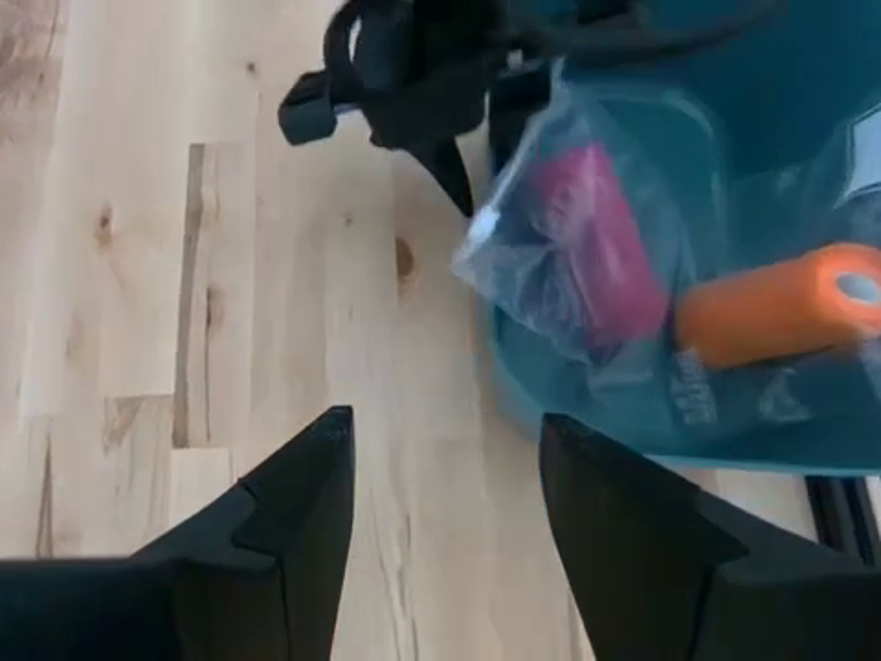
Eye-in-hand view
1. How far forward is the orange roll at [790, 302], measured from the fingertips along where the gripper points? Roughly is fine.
0.17 m from the fingertips.
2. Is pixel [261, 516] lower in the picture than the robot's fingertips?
Yes.
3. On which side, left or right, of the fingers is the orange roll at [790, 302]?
The answer is right.
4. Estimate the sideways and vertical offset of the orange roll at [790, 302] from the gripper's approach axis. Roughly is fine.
The gripper should go 0.17 m to the right and 0.03 m down.
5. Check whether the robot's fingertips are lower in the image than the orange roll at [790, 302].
Yes.
